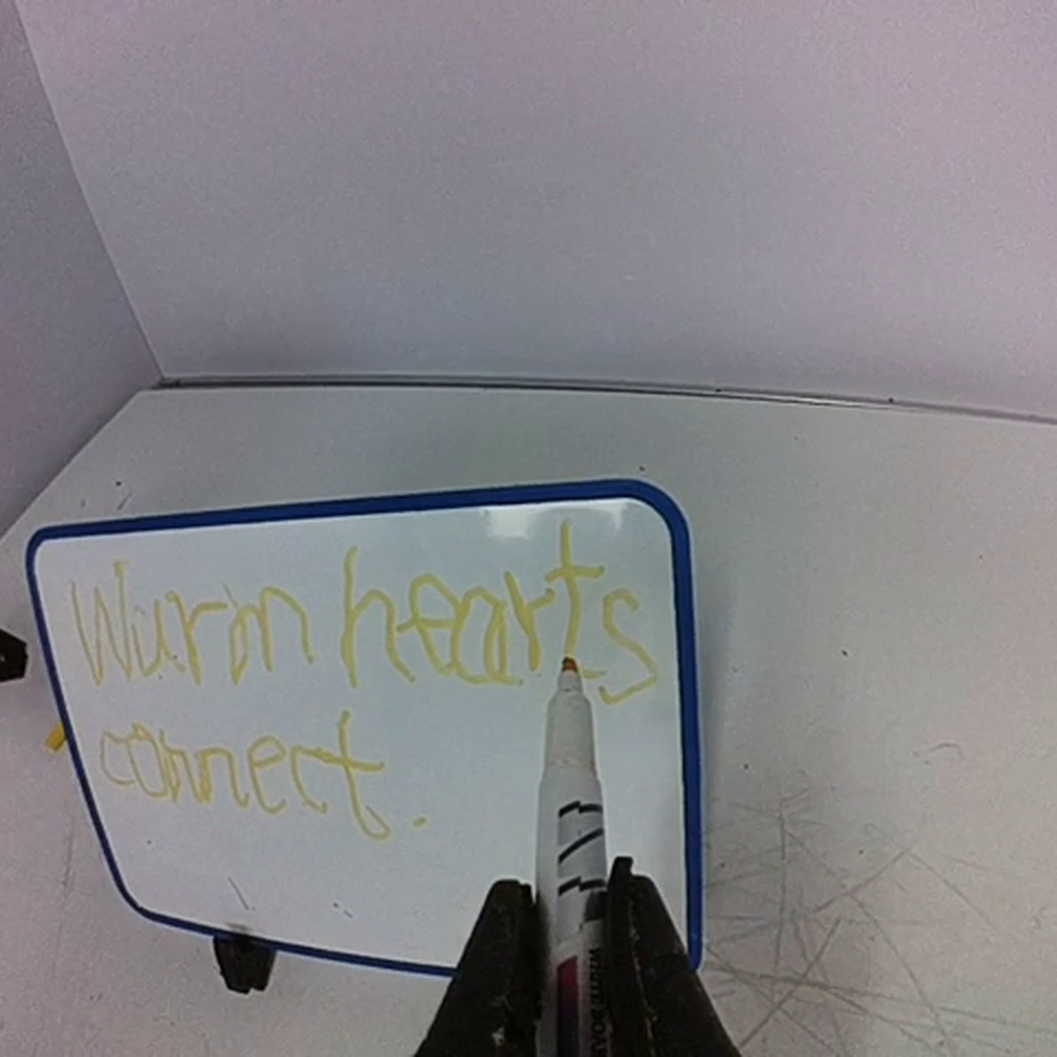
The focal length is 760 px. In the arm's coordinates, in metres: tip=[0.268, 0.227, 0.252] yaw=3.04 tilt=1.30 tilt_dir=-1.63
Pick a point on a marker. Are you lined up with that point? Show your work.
Marker: at (571, 853)
Going straight down, the gripper lands at: (585, 907)
Gap right in the image ≈ -0.001 m
Gap up in the image ≈ 0.005 m
Image right, in the arm's axes = (cos(yaw), sin(yaw)) = (cos(3.04), sin(3.04)) = (-0.995, 0.101)
Image up, in the arm's axes = (-sin(yaw), cos(yaw)) = (-0.101, -0.995)
Move = gap right × image right + gap up × image up = -0.001 × (-0.995, 0.101) + 0.005 × (-0.101, -0.995) = (0.000, -0.005) m
Goal = tip + move = (0.268, 0.227) + (0.000, -0.005) = (0.268, 0.222) m
Length of the move = √(0.000² + (-0.005)²) = 0.005 m
Lined up (within 0.02 m)? 0.005 < 0.02, so yes
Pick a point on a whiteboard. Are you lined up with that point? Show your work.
Whiteboard: at (302, 692)
Going straight down, the gripper lands at: (585, 907)
Gap right in the image ≈ -0.126 m
Gap up in the image ≈ 0.131 m
Image right, in the arm's axes = (cos(yaw), sin(yaw)) = (cos(3.04), sin(3.04)) = (-0.995, 0.101)
Image up, in the arm's axes = (-sin(yaw), cos(yaw)) = (-0.101, -0.995)
Move = gap right × image right + gap up × image up = -0.126 × (-0.995, 0.101) + 0.131 × (-0.101, -0.995) = (0.112, -0.143) m
Goal = tip + move = (0.268, 0.227) + (0.112, -0.143) = (0.380, 0.084) m
Length of the move = √(0.112² + (-0.143)²) = 0.182 m
Lined up (within 0.02 m)? 0.182 ≥ 0.02, so no
